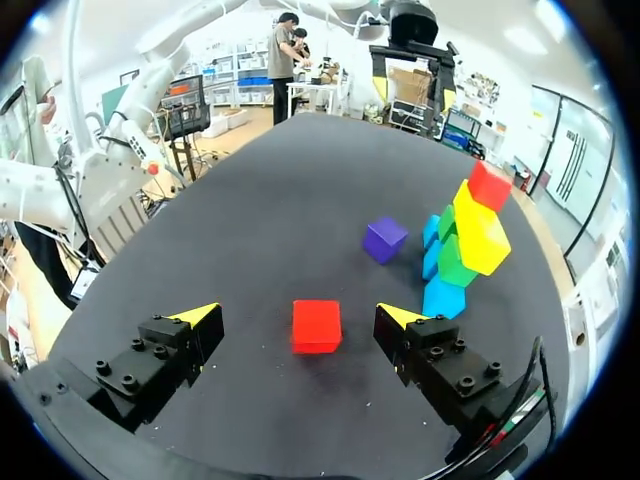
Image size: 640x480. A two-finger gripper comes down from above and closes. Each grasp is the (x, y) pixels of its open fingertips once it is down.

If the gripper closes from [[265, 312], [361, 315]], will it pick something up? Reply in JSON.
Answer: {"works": true}

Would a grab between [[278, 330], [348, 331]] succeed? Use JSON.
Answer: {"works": true}

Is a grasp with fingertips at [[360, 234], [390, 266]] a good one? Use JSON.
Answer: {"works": true}

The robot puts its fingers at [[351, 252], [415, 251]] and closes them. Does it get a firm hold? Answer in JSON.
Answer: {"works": false, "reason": "blocked"}

